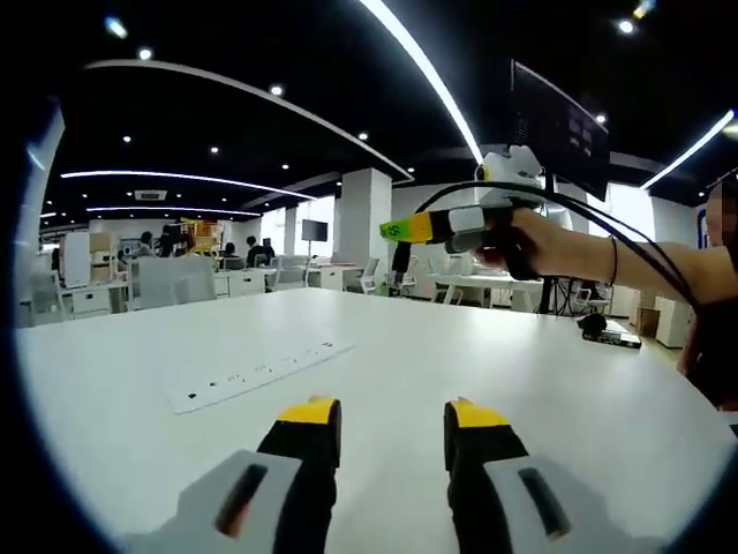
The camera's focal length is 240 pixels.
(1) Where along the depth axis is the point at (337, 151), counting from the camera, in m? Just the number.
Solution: 3.862
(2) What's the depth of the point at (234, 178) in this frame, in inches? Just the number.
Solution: 169.5
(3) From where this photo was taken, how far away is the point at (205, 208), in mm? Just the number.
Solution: 4891
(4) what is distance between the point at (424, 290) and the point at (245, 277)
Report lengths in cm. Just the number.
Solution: 354.3
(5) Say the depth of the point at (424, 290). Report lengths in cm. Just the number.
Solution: 486.0
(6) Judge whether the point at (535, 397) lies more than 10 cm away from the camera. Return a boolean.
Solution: true
